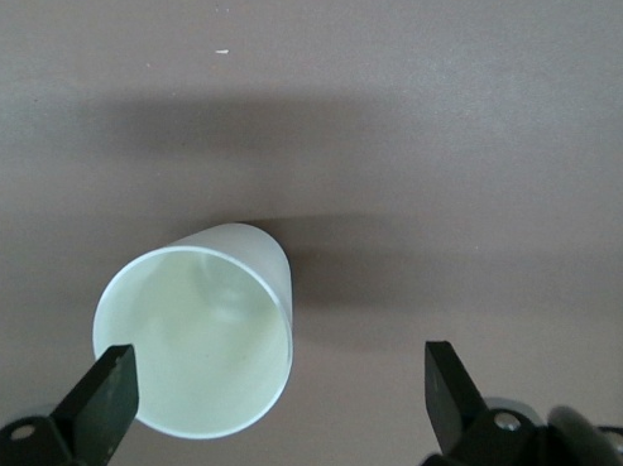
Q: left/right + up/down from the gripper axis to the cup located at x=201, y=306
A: Left: 47 millimeters / down: 23 millimeters.
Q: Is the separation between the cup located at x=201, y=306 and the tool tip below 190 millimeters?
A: Yes.
